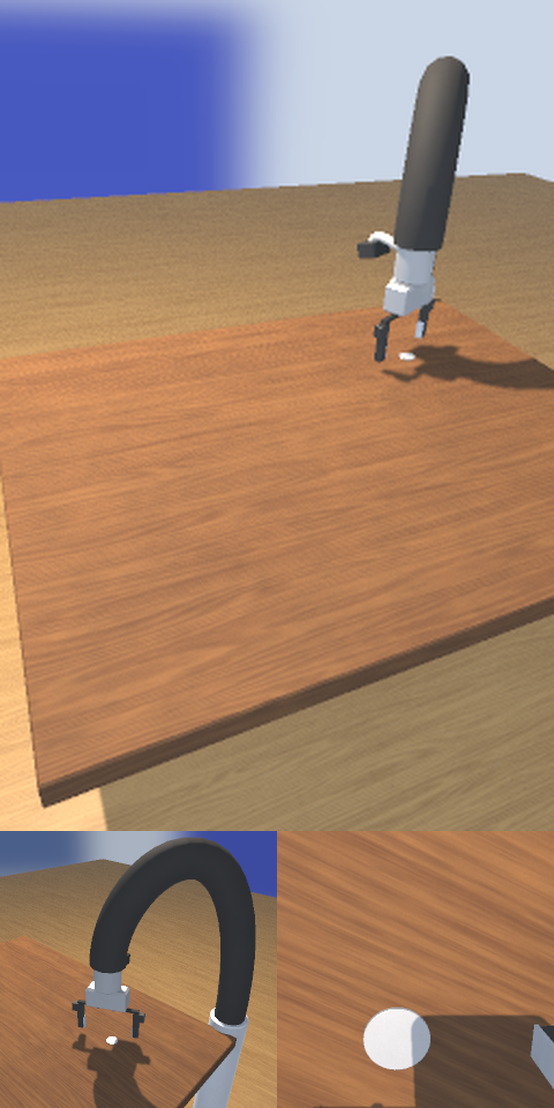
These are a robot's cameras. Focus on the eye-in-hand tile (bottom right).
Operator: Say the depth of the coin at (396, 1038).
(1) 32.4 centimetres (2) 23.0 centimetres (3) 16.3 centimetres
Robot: 3
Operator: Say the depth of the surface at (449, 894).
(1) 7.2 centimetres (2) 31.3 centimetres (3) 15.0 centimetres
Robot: 3
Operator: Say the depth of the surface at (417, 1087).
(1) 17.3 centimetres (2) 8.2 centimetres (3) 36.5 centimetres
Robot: 1
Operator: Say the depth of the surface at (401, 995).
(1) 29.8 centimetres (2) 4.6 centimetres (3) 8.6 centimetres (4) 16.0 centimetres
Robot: 4
